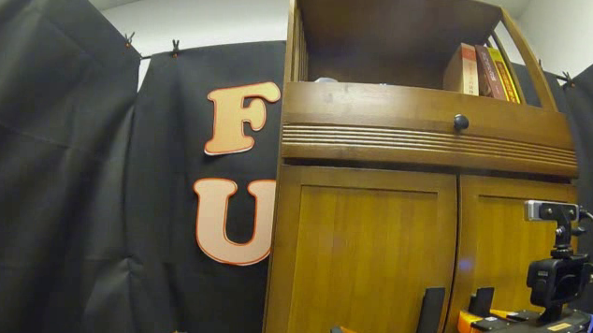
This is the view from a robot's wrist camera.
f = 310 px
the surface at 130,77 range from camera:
42.5 inches
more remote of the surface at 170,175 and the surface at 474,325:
The surface at 170,175
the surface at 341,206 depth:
17.0 inches
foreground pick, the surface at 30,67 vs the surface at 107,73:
The surface at 30,67
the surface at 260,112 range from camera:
41.0 inches
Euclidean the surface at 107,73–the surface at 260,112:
23.6 inches
